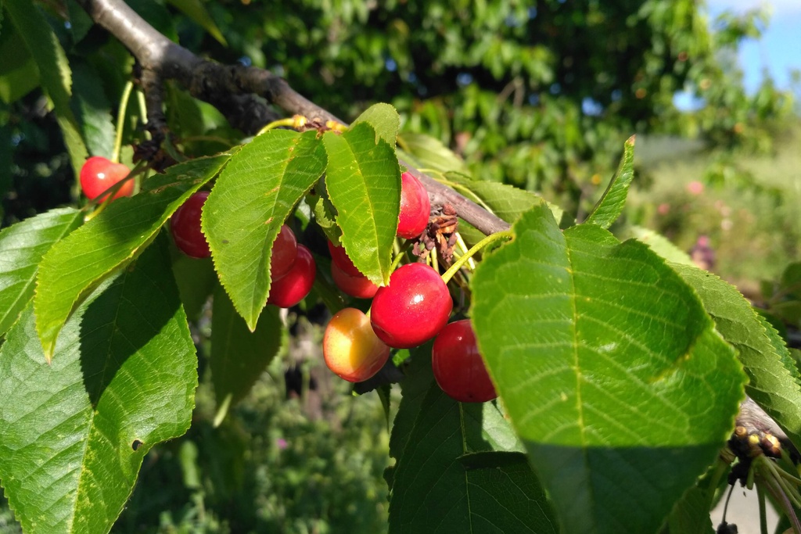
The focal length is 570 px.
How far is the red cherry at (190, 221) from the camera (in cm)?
17.7
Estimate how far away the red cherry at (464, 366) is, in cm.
14.8
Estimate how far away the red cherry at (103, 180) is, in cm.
21.9
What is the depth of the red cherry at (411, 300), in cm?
14.0
